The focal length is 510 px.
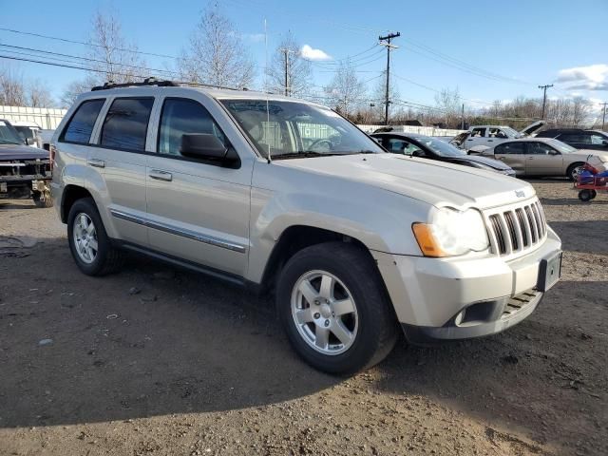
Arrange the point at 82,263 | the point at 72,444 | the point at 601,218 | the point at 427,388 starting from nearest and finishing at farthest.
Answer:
the point at 72,444 → the point at 427,388 → the point at 82,263 → the point at 601,218

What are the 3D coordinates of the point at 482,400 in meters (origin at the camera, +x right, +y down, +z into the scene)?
(1.10, 1.06, 3.15)

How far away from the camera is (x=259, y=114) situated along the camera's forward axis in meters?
4.19

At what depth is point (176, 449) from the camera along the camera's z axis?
2643mm

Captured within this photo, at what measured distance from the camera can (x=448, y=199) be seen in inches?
119

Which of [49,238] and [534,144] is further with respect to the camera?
[534,144]

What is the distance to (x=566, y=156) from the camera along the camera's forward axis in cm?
1631

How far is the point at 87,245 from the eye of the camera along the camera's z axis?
5500mm

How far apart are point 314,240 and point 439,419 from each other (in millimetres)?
1438

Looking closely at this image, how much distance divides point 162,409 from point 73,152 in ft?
11.5

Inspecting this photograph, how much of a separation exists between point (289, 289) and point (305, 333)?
0.33 m

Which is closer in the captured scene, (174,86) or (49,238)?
(174,86)

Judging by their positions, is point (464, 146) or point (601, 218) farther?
point (464, 146)

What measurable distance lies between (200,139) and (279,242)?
0.94m

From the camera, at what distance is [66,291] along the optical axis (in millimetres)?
5074

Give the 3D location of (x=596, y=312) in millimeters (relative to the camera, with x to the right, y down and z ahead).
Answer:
(2635, 758, 4605)

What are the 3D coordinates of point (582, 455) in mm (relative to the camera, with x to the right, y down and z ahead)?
(1427, 1164, 2613)

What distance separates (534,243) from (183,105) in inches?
117

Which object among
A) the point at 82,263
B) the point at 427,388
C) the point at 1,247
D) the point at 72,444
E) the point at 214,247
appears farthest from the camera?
the point at 1,247

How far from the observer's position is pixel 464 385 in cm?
333

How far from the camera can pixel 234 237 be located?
382 centimetres

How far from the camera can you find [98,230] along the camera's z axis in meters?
5.24

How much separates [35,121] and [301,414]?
111 feet
